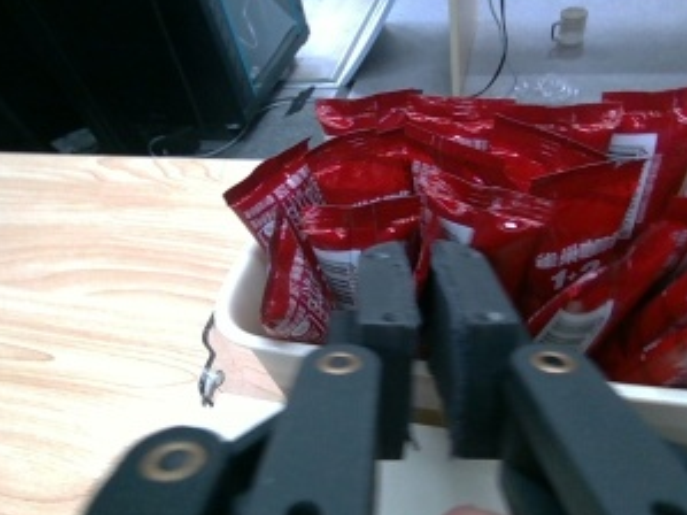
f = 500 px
### What depth does the camera see the red packet at (x=373, y=224) at? Roughly is fine.
In camera coordinates, the red packet at (x=373, y=224) has a depth of 96 mm.

### Estimate the distance between the camera and pixel (x=676, y=19). Roughly is fine.
The photo places pixel (x=676, y=19) at a depth of 1633 mm.

### What's the camera depth reading for pixel (x=102, y=35)? Roughly is fine.
From where the picture was taken, pixel (x=102, y=35) is about 1317 mm away.

### I'm trying to tell which is farther from the camera, pixel (x=106, y=201) or pixel (x=127, y=318).
As for pixel (x=106, y=201) and pixel (x=127, y=318), the farther away is pixel (x=106, y=201).

### Along the viewing direction, how far away is pixel (x=136, y=286)? Roughly is fine.
The distance from the camera to pixel (x=136, y=286) is 333 mm.

